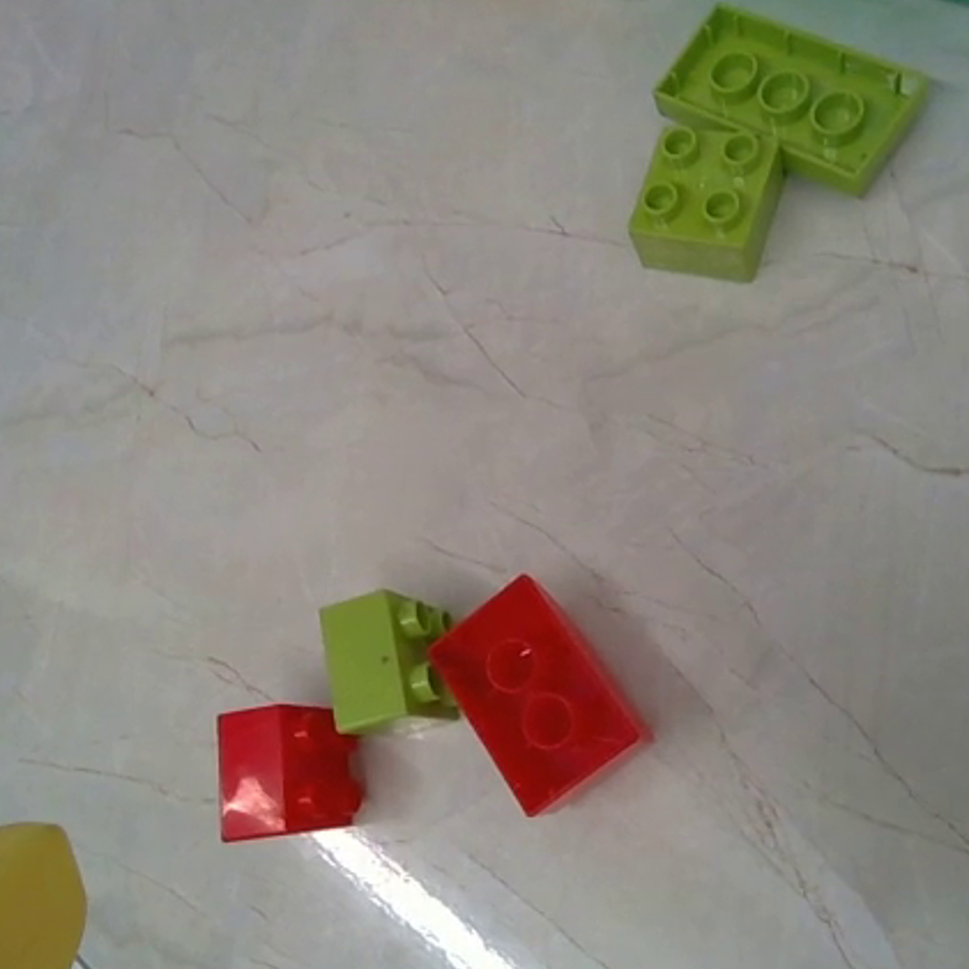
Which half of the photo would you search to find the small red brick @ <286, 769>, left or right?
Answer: Left
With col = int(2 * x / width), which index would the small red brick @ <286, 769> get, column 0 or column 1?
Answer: Column 0
